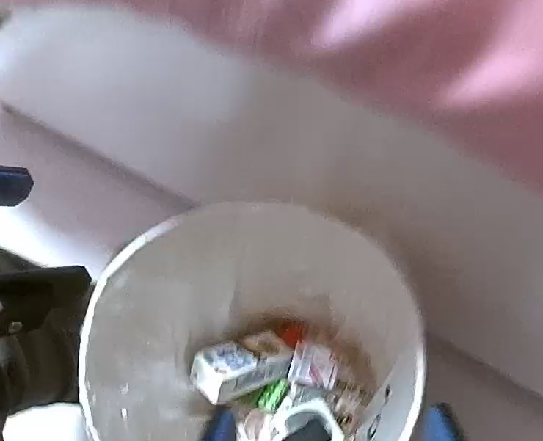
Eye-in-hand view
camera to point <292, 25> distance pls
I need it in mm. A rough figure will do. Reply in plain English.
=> Its depth is about 134 mm.
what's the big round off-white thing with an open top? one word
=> bin
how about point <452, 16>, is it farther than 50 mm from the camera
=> yes
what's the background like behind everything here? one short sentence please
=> it's a plain, pale surface with something pink across the top.
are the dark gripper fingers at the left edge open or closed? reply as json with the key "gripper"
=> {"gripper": "open"}
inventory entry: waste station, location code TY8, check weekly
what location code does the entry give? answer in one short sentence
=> the location code is TY8.
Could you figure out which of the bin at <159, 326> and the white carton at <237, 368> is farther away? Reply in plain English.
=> The white carton is further away.
